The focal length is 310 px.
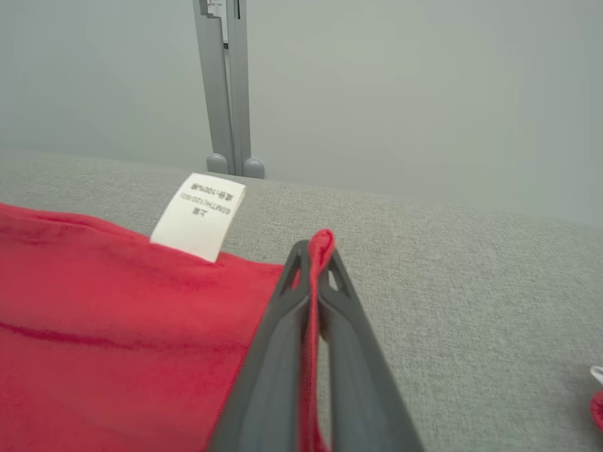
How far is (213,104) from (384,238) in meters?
0.43

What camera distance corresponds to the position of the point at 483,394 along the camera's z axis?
150 millimetres

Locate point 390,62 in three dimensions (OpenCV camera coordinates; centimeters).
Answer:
(13.6, -25.1, 47.0)

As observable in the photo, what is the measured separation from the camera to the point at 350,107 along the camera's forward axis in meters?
0.52

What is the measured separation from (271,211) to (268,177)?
0.36 metres

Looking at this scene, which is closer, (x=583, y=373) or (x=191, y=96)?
(x=583, y=373)

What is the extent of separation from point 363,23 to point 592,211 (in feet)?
1.78

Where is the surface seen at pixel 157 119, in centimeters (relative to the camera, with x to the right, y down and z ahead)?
(-26.5, -19.7, 56.8)

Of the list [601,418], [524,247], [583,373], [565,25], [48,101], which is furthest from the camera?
[48,101]

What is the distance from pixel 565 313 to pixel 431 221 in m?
0.11

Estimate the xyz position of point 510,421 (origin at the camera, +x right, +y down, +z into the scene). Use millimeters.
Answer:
(98, 92, 141)

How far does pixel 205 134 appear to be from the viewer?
1.887 ft

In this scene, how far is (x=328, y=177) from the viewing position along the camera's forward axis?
0.59 m

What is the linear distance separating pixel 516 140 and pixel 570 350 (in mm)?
449

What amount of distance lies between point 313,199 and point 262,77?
1.043ft

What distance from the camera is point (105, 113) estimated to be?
0.57 metres

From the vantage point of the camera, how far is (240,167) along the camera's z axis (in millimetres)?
605

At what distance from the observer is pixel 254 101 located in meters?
0.53

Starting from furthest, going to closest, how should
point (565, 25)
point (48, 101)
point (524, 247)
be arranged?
1. point (48, 101)
2. point (565, 25)
3. point (524, 247)

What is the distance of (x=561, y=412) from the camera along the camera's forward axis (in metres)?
0.15

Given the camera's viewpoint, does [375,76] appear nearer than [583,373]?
No

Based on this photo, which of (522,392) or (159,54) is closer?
(522,392)

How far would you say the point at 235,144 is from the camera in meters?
0.58
